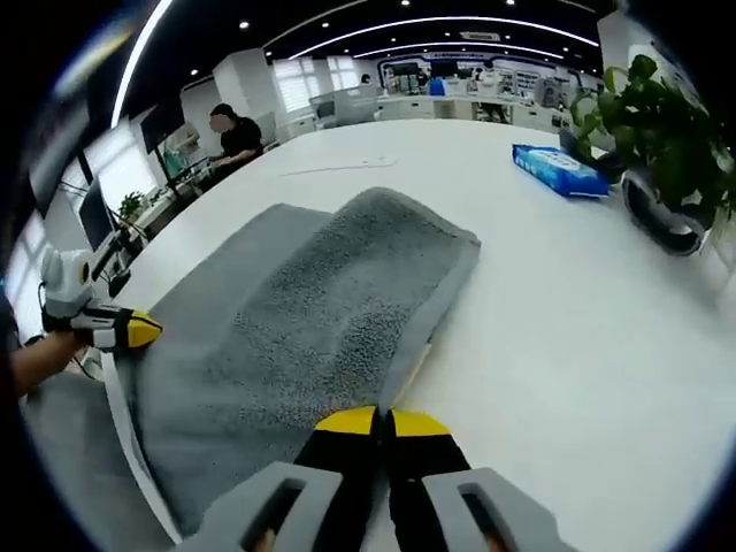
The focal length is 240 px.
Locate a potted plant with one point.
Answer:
(656, 115)

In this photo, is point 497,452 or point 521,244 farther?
point 521,244

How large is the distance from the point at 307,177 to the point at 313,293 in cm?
37.0

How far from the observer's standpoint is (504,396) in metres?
0.12

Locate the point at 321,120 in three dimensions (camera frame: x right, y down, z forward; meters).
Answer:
(-0.608, -1.863, 2.041)

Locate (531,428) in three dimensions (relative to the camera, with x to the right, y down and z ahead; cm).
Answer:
(8.5, 7.4, 10.0)

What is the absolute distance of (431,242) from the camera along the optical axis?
185mm

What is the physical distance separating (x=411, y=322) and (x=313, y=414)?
7.3 cm

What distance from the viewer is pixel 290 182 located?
43.8 centimetres

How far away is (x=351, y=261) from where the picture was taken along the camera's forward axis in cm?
17.5

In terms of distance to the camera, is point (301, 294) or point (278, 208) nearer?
point (301, 294)

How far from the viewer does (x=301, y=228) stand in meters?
0.27

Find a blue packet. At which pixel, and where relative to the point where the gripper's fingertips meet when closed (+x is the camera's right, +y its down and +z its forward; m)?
(569, 169), offset (0.270, -0.240, 0.110)

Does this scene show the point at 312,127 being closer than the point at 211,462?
No

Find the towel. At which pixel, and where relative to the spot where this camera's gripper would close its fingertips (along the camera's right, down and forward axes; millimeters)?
(311,334), offset (-53, -31, 17)

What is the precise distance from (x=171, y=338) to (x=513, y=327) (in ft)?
1.01

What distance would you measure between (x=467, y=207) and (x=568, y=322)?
0.17 m

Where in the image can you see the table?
(575,345)

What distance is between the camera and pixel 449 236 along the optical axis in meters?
0.19

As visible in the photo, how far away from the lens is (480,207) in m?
0.25

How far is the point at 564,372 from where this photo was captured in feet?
0.38
